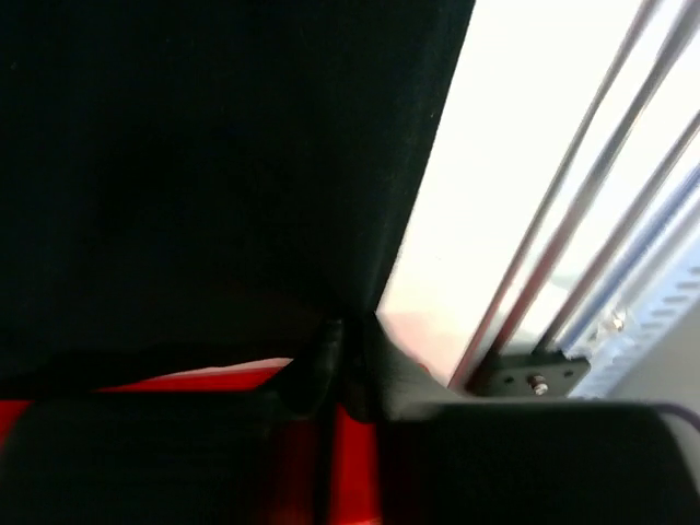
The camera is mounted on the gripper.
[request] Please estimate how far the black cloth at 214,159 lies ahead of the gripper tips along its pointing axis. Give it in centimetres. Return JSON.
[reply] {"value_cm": 2.3}
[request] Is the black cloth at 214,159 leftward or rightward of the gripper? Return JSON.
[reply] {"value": "left"}
